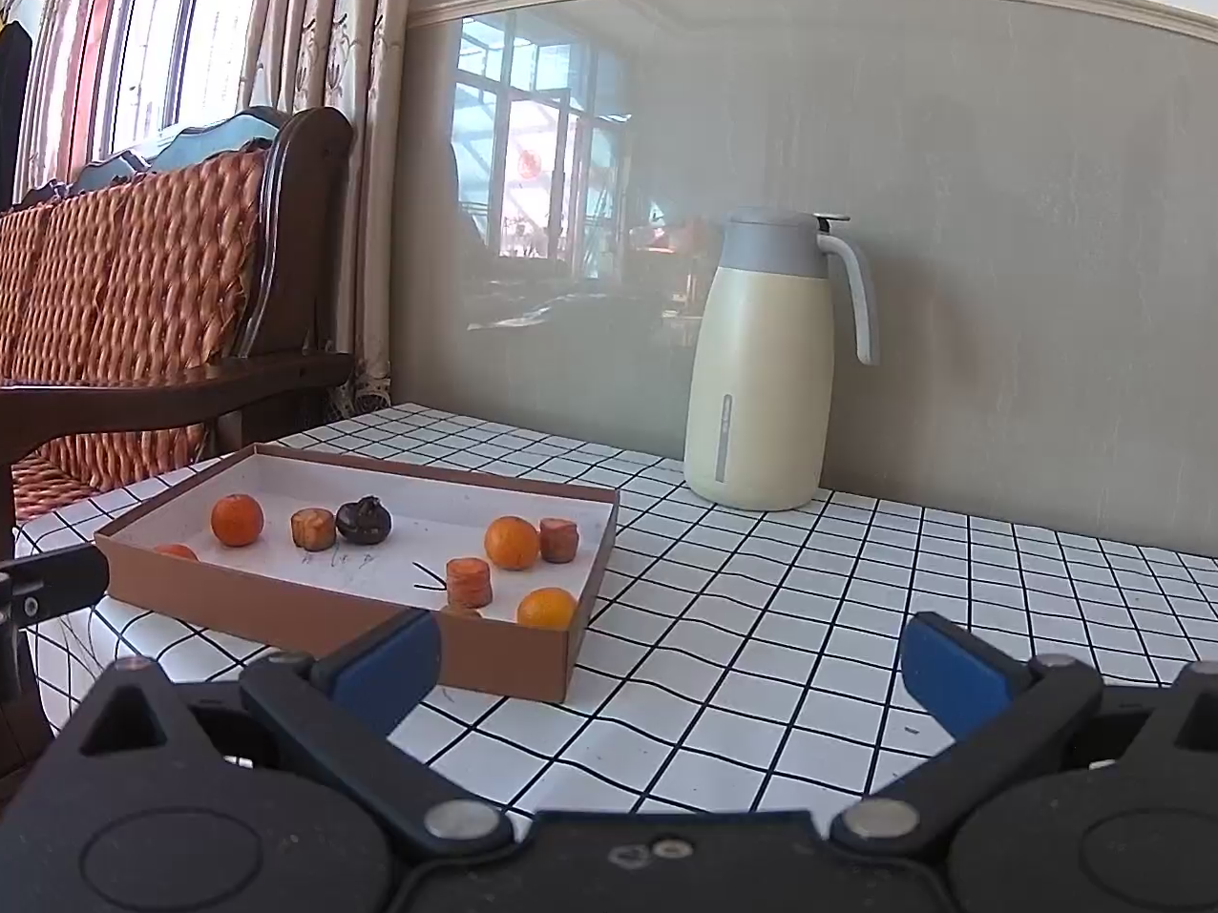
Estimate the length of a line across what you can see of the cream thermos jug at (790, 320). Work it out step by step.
True size ≈ 26.6 cm
Edge pixels: (766, 509), (805, 213)
Size in pixels = √((805 − 766)² + (509 − 213)²) = 299 px
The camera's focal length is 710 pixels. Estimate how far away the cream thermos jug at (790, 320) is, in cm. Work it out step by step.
Distance = focal length × true size / size in pixels = 710 × 26.6 / 299 = 63.2 cm
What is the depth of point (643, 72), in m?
0.734
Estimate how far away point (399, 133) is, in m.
0.875
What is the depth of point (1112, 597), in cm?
50.3
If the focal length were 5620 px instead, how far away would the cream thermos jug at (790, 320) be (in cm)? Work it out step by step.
Distance = focal length × true size / size in pixels = 5620 × 26.6 / 299 = 500.0 cm
